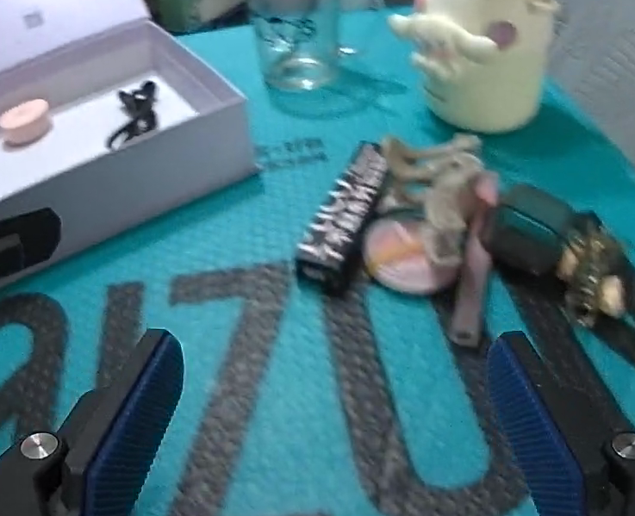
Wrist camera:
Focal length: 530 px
Looking at this photo, is the spot at pixel <115, 96> or the bench @ <261, 425> farther from where the picture was taken? Return JSON. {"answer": "spot at pixel <115, 96>"}
Looking at this photo, is the spot at pixel <449, 422> or the spot at pixel <72, 287> farther from where the picture was taken? Return JSON. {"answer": "spot at pixel <72, 287>"}
Looking at this photo, is the spot at pixel <325, 448> or the spot at pixel <583, 477> farther from where the picture was taken? Return JSON. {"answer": "spot at pixel <325, 448>"}
Looking at this photo, is the spot at pixel <583, 17> or the spot at pixel <82, 205> farther from where the picture was taken? Return JSON. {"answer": "spot at pixel <583, 17>"}
Say how far the bench @ <261, 425> is from the spot at pixel <583, 477>. Answer in inches. Return JSON. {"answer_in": 7.2}
